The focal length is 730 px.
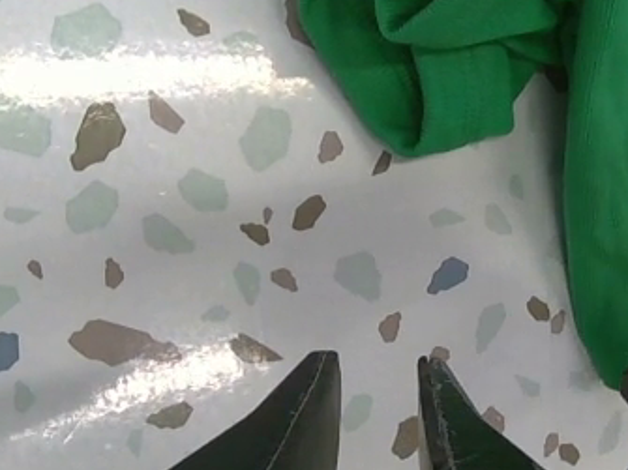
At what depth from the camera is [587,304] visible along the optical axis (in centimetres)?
28.6

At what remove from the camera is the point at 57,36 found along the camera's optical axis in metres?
0.21

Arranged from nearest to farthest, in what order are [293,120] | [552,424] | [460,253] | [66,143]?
[66,143] < [293,120] < [460,253] < [552,424]

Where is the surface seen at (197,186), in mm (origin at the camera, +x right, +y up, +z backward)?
(-34, 14, -226)

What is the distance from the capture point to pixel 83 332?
0.704 feet

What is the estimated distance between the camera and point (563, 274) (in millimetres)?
292

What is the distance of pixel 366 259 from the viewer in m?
0.25

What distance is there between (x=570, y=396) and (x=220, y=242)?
16.6cm

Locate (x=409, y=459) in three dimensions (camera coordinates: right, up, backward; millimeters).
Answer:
(35, -82, -264)

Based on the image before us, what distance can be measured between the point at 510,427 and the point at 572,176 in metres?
0.10

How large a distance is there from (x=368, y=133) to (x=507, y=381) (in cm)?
11.4

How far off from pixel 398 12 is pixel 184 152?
0.245ft

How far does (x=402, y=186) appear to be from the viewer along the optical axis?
256 mm

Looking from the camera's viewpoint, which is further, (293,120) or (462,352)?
(462,352)

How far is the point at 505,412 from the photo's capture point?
0.28m

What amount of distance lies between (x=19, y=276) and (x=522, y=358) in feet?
0.60

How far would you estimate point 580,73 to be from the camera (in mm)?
240

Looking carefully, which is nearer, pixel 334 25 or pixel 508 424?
pixel 334 25

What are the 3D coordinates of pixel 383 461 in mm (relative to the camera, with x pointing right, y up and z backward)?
(25, -81, -259)

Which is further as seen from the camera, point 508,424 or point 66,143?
point 508,424

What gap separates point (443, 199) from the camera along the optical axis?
10.38 inches

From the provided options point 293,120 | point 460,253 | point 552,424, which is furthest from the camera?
point 552,424

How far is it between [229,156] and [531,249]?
0.419 ft
